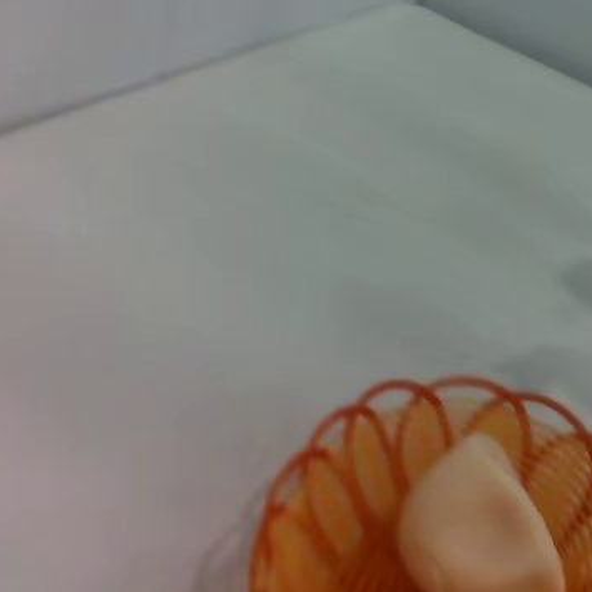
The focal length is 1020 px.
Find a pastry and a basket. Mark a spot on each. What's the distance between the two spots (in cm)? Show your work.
Pastry: at (482, 534), depth ~ 33.0 cm
Basket: at (333, 512), depth ~ 35.1 cm
Difference across the image ~ 5.0 cm
Depth difference = 35.1 - 33.0 = 2.1 cm
Total distance = sqrt(difference across the image**2 + depth difference**2) = sqrt(5.0**2 + 2.1**2) = 5.4 cm
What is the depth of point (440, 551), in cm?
32.8
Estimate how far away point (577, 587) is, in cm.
36.8
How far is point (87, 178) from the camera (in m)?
0.53
